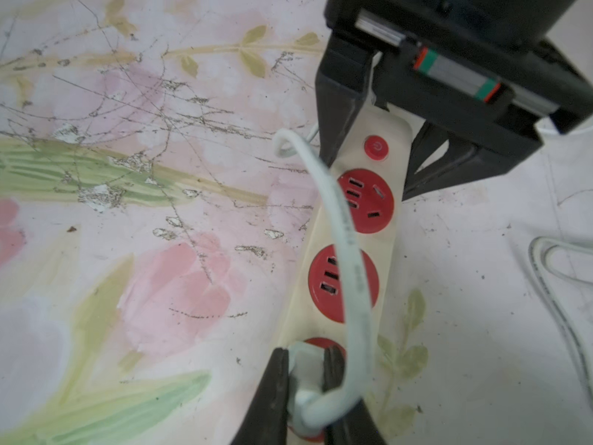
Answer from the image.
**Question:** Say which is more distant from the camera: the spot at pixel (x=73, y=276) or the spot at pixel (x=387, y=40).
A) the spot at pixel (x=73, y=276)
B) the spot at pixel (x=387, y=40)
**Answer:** A)

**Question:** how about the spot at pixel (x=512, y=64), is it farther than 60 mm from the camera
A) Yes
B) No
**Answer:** A)

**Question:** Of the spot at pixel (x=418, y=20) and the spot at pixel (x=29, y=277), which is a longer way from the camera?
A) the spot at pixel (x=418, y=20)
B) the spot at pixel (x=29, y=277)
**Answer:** B)

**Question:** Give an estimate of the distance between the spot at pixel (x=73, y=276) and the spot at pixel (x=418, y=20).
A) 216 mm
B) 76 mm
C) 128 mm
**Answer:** A)

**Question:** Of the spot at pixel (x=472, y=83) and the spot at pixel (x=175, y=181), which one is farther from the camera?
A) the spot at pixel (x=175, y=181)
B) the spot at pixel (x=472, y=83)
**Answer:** A)

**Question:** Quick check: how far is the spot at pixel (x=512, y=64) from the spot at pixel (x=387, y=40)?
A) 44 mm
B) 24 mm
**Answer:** A)

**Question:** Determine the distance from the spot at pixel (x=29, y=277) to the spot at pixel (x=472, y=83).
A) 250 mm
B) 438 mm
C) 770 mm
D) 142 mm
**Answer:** A)

